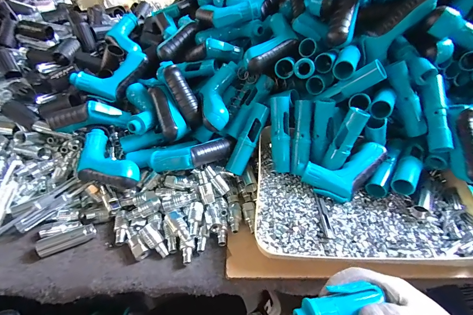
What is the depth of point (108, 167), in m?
0.392
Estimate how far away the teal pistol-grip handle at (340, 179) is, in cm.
39.4
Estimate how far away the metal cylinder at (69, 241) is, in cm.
37.7
